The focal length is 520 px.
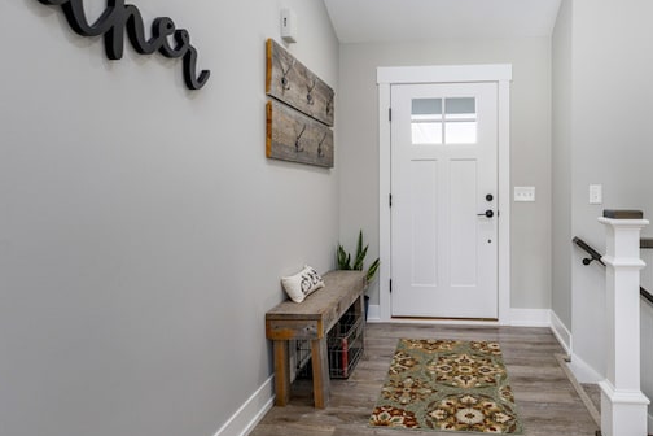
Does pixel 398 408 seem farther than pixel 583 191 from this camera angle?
No

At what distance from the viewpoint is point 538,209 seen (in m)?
3.99

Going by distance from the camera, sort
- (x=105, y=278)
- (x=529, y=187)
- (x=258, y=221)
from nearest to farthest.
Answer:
(x=105, y=278) < (x=258, y=221) < (x=529, y=187)

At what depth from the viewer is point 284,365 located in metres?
2.61

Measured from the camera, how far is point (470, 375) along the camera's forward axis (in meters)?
2.98

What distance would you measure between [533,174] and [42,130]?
3603 millimetres

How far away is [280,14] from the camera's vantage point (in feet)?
9.17

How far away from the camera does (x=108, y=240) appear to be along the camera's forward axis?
140 centimetres

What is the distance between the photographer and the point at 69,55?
1254 mm

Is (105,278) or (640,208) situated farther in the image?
(640,208)

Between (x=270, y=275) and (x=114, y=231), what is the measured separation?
49.7 inches

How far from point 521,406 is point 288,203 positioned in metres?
1.61

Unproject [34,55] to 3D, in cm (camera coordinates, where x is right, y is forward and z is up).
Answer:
(-64, 115, 36)

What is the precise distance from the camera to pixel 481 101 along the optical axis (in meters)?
4.06

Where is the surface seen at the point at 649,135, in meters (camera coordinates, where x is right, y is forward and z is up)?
(1.98, 3.07, 0.50)

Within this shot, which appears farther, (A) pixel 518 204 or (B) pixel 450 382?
(A) pixel 518 204

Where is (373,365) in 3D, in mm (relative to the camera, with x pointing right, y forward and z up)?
(297, 3216, -916)

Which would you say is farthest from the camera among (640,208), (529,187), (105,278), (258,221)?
(529,187)

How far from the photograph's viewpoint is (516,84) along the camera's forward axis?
3.99m

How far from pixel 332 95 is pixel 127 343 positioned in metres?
2.82

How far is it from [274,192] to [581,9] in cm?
222

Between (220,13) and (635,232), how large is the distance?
1892 millimetres

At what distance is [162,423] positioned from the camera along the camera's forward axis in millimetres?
1678
